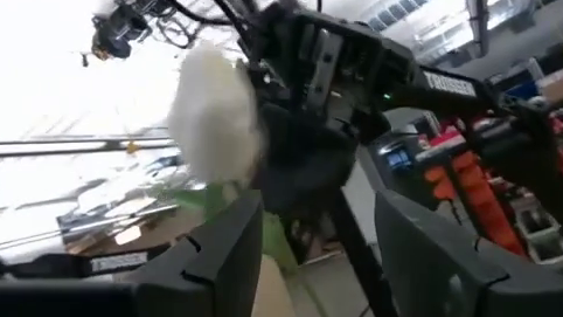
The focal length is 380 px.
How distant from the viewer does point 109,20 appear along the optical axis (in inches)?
107.93

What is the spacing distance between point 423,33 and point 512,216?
292.3 centimetres

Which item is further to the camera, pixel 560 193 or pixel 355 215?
pixel 355 215

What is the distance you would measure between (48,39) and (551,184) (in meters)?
3.077

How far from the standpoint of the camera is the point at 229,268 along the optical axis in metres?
0.069

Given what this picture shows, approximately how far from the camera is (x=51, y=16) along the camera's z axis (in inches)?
98.40

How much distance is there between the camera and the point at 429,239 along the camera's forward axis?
75 mm

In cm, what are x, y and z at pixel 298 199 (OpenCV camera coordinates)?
(1.0, 2.3, 21.8)

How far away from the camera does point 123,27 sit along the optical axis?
2723mm

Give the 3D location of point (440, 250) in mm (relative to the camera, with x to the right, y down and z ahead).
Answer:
(30, 17, 71)

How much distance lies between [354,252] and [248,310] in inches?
25.35

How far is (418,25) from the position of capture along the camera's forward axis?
4362 mm

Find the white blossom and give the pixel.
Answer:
(215, 115)

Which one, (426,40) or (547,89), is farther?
(426,40)

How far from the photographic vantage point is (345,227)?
27.85 inches

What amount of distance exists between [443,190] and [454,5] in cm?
271.9

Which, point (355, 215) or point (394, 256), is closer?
point (394, 256)

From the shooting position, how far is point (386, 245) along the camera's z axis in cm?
9.8
